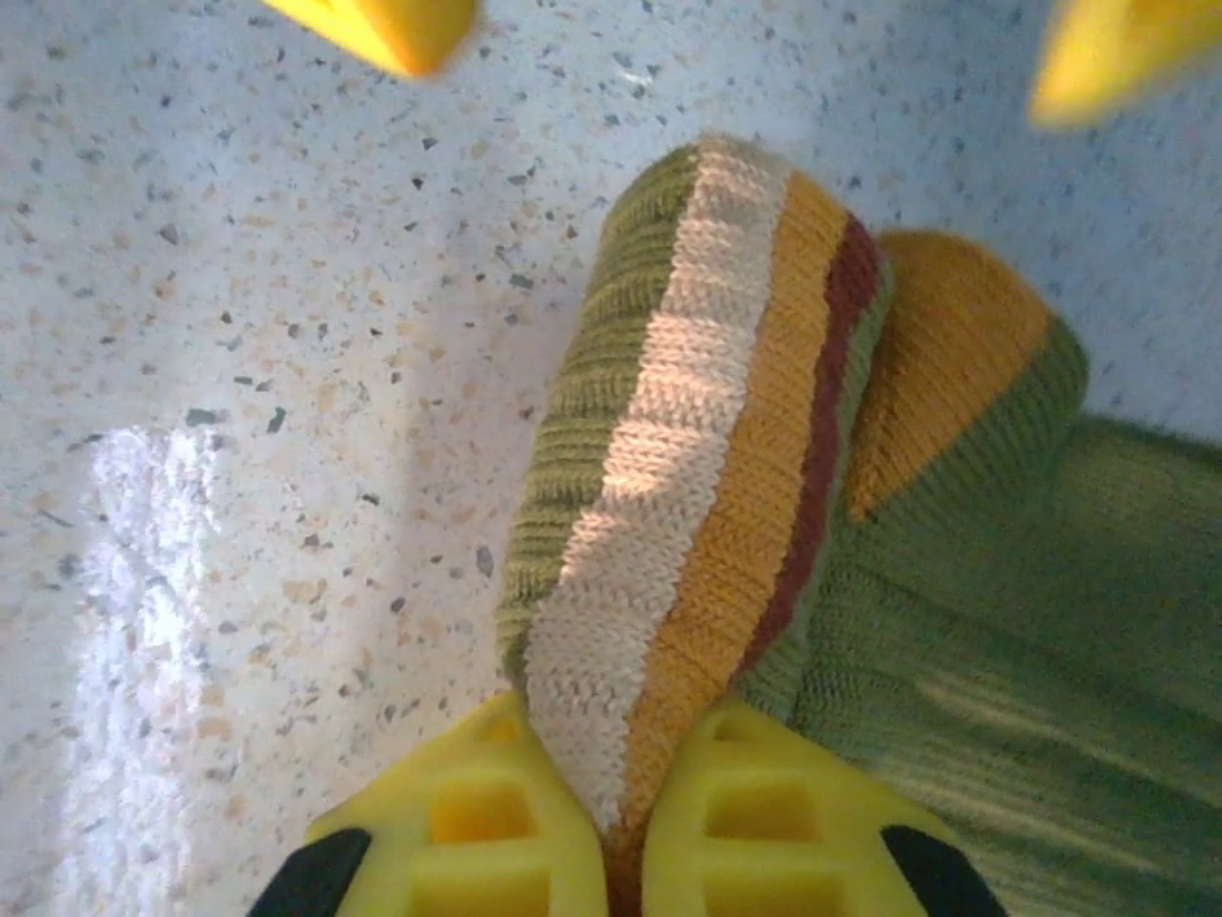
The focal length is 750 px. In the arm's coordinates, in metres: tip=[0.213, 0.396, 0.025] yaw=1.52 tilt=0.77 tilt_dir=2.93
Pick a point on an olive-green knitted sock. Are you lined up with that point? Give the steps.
Olive-green knitted sock: at (995, 631)
Where the gripper would land if it went straight down: (606, 737)
Error right in the picture: about 0.060 m
Error up in the picture: about 0.015 m
Picture right, in the arm's axes = (cos(yaw), sin(yaw)) = (cos(1.52), sin(1.52)) = (0.051, 0.999)
Picture up, in the arm's axes = (-sin(yaw), cos(yaw)) = (-0.999, 0.051)
Move = error right * picture right + error up * picture up = 0.060 * (0.051, 0.999) + 0.015 * (-0.999, 0.051) = (-0.012, 0.061) m
Target = tip + move = (0.213, 0.396) + (-0.012, 0.061) = (0.201, 0.457) m
Distance to move = sqrt((-0.012)^2 + 0.061^2) = 0.062 m
Lined up (within 0.02 m)? 0.062 >= 0.02, so no
